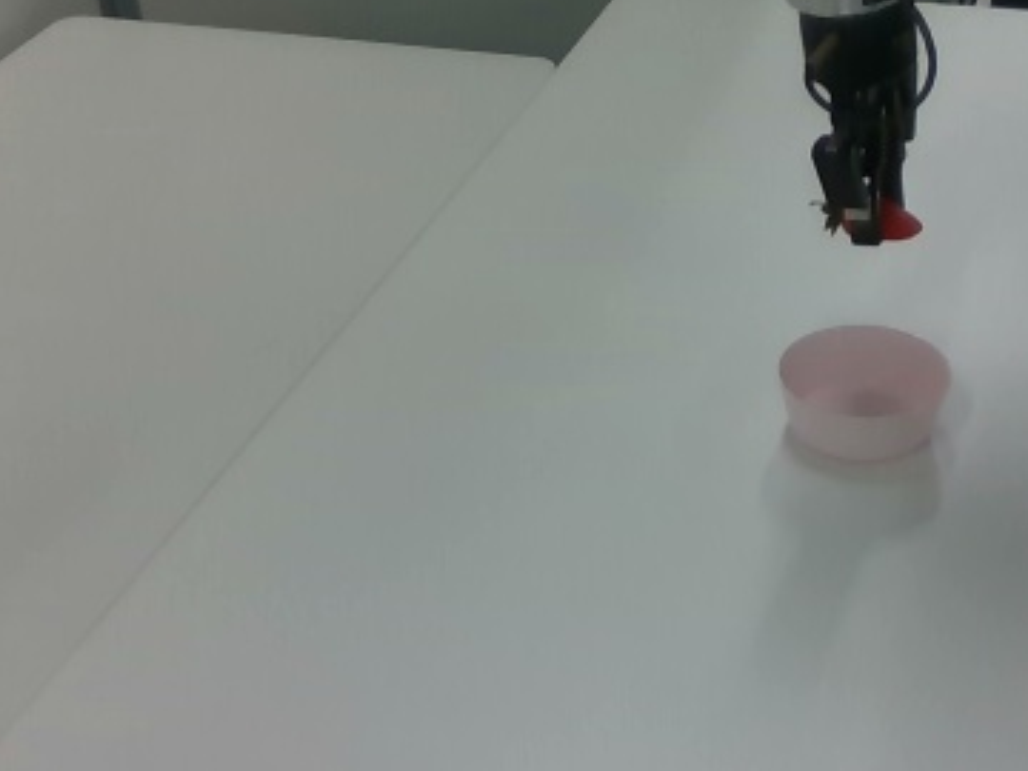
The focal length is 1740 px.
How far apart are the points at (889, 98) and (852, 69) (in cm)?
6.1
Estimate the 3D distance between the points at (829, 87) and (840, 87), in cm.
0.9
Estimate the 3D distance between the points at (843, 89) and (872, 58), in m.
0.03
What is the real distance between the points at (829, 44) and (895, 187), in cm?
15.1
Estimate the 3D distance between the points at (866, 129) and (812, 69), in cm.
5.5
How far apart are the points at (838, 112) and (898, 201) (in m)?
0.12
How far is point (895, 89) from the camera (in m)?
1.19
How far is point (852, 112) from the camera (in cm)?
115.5
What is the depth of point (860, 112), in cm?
115.7
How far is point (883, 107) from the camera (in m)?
1.17
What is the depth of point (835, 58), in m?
1.14
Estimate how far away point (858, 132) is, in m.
1.17
